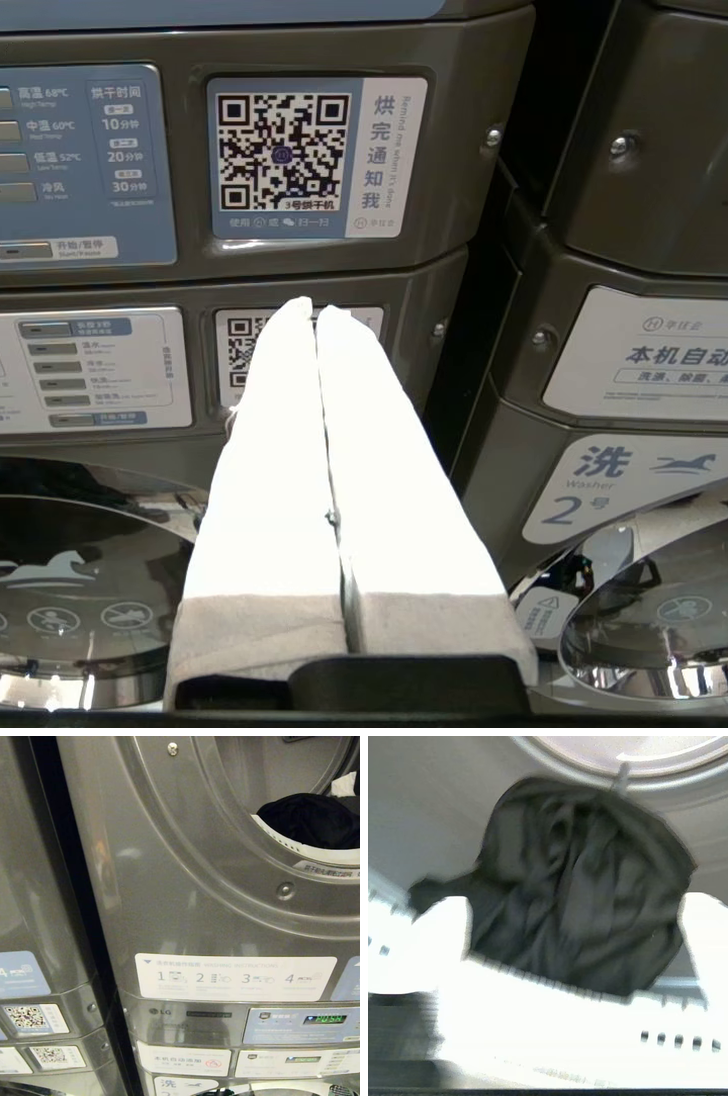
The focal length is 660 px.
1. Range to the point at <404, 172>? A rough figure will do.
0.34 m
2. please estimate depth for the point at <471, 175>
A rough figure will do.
0.36 m
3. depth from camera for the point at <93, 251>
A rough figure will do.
0.33 m
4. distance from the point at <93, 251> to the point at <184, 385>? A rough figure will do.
0.11 m
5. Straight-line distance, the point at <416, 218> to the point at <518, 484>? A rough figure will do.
0.27 m
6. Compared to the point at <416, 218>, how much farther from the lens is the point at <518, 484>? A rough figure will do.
0.19 m
